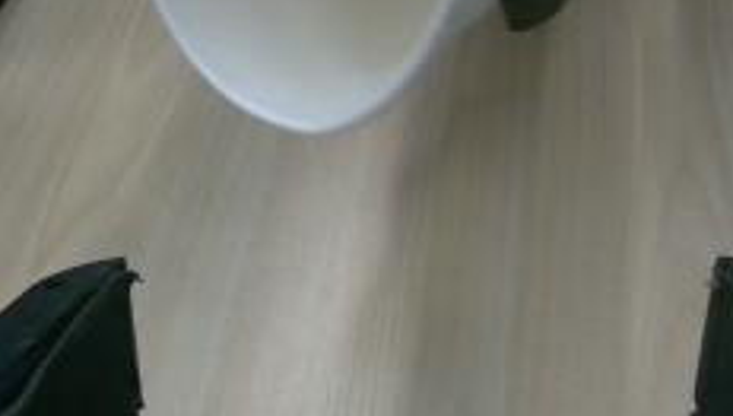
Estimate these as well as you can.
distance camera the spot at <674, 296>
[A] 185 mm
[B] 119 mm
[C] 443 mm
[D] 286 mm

A

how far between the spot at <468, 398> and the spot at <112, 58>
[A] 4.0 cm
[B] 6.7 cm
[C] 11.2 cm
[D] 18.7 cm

D

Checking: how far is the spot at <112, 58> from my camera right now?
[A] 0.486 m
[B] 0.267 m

B

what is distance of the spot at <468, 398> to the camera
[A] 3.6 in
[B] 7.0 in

B

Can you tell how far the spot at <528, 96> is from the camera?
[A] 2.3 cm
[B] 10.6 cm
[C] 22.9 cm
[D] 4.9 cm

C

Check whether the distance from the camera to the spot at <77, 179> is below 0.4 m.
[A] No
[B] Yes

B

